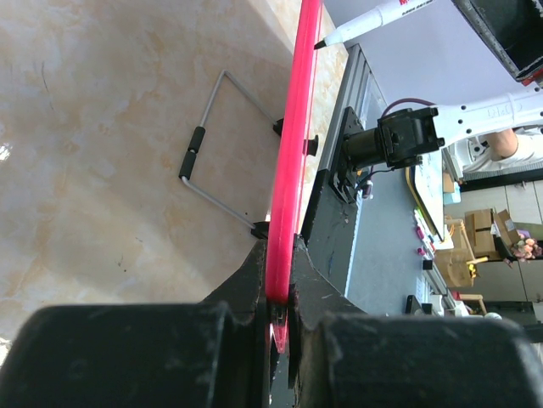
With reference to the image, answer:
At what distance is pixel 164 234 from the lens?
0.281 metres

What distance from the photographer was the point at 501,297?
3.441 meters

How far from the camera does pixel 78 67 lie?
0.797 feet

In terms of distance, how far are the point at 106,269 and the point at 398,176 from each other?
0.741m

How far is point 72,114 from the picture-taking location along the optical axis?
0.235m

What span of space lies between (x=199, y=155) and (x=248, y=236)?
4.04 inches

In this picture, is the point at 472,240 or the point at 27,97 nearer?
the point at 27,97

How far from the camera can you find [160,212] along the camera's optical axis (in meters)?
0.281

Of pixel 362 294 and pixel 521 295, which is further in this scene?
pixel 521 295

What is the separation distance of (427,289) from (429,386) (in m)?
0.963

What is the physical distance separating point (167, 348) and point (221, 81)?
0.370 meters

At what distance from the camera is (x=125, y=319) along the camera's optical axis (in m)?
0.034

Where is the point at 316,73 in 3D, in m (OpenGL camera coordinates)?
(0.071, 0.225, -0.569)

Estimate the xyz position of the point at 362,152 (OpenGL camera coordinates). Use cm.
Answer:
(14.7, 8.8, -55.9)

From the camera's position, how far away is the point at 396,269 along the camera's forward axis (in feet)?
2.350

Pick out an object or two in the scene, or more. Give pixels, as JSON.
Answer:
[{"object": "wire stand", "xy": [197, 139]}]

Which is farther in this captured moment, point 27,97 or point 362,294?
point 362,294

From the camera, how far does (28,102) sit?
214 mm
